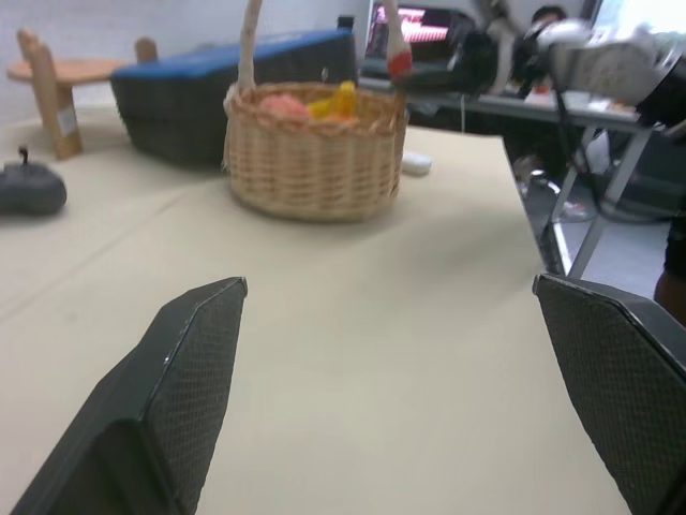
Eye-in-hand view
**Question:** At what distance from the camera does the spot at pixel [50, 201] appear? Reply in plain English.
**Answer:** As far as I can tell, the spot at pixel [50, 201] is 41.5 centimeters from the camera.

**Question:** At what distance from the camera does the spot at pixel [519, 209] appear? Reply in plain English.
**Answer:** As far as I can tell, the spot at pixel [519, 209] is 52.1 centimeters from the camera.

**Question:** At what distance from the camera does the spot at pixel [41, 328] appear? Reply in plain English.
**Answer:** As far as I can tell, the spot at pixel [41, 328] is 28.3 centimeters from the camera.

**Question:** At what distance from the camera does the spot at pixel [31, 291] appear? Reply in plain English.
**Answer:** As far as I can tell, the spot at pixel [31, 291] is 31.8 centimeters from the camera.

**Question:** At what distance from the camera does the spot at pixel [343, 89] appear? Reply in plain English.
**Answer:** As far as I can tell, the spot at pixel [343, 89] is 50.4 centimeters from the camera.

